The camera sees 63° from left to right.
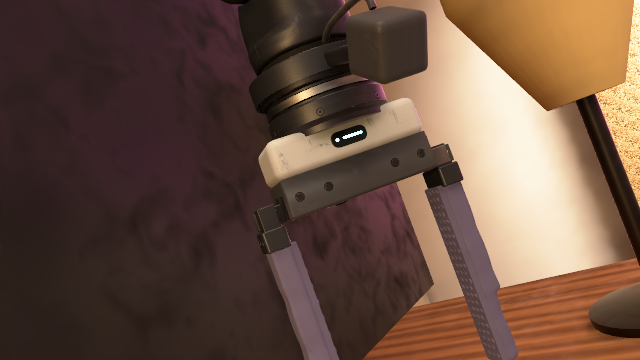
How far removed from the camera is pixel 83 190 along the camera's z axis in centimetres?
32.7

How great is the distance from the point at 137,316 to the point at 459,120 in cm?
205.3

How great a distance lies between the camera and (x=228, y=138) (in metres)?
0.461

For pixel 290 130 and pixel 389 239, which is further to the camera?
pixel 389 239

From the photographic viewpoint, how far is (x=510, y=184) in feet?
7.101

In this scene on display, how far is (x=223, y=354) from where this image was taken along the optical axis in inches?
14.84

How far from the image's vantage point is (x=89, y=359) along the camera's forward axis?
0.296 m

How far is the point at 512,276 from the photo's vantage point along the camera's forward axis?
221.3cm

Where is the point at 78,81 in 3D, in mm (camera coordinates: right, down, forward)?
(-161, -65, 351)

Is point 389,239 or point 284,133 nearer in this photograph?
point 284,133

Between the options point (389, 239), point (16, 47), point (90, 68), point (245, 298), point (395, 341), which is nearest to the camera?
point (16, 47)

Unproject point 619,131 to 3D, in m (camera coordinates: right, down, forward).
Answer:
(0.979, -0.159, 1.724)

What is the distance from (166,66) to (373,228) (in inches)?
12.48

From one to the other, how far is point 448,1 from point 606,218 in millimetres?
1638

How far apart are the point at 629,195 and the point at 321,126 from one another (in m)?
0.603

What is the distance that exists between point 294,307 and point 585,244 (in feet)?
6.876

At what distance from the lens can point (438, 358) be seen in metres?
0.817

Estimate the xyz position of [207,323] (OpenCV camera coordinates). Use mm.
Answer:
(-80, 102, 374)

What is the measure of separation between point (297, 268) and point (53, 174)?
165mm

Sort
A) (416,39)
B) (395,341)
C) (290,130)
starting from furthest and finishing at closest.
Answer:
(395,341) → (290,130) → (416,39)

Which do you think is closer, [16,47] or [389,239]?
[16,47]

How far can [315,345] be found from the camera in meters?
0.255

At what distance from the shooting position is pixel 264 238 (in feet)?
0.837
